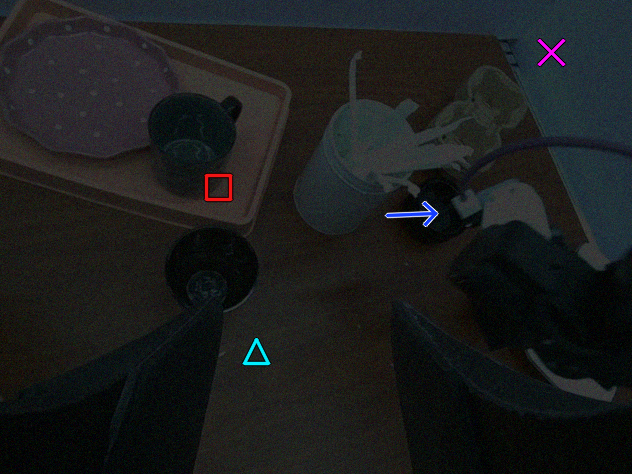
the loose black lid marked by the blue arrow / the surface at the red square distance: 29.9 cm
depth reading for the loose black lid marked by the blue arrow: 59.3 cm
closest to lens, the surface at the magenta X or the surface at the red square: the surface at the red square
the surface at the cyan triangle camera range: 49.1 cm
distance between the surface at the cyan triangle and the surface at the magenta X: 79.3 cm
